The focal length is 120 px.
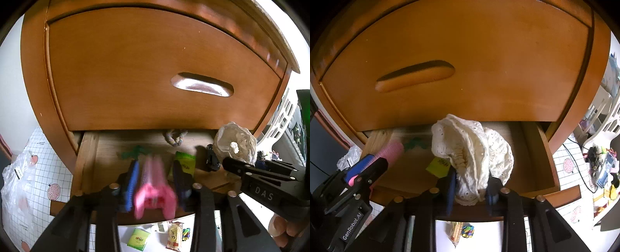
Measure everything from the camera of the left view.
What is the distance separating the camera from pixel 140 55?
0.10m

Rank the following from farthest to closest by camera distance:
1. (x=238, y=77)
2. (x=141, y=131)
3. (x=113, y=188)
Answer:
(x=141, y=131) → (x=238, y=77) → (x=113, y=188)

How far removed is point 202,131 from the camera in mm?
336

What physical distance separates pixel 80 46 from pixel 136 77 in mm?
69

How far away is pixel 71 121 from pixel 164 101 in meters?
0.12

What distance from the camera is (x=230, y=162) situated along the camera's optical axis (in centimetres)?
13.2

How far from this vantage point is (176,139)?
285mm

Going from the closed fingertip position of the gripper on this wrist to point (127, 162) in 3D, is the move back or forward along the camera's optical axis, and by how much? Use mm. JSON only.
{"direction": "forward", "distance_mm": 100}

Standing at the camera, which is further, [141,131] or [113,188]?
[141,131]

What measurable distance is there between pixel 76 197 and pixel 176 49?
15.4cm

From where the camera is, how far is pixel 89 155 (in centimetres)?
18.0

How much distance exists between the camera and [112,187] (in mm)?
76

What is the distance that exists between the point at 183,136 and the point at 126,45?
24.3 centimetres

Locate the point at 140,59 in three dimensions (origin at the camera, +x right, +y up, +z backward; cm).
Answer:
(-1.4, 7.1, -9.9)

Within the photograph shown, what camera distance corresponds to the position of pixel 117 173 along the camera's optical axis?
209mm

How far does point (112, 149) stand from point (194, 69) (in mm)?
217

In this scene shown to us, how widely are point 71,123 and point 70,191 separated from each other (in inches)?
12.73

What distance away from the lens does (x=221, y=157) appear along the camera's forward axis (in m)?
0.15

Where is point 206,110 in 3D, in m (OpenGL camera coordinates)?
(0.074, 0.033, -0.157)

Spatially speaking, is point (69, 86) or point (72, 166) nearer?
point (69, 86)

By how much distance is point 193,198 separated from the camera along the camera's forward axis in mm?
72

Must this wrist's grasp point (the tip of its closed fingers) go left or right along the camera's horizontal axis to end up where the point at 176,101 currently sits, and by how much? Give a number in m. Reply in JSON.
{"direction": "right", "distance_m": 0.027}

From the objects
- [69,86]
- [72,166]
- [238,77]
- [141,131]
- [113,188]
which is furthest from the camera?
[141,131]

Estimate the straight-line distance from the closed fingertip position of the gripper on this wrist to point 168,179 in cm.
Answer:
9.8

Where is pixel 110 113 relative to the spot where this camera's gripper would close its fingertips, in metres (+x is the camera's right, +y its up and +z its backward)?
(-0.052, 0.059, -0.005)

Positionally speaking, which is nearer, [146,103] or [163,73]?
[163,73]

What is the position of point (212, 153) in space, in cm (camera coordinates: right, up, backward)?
(12.9, -4.6, -24.1)
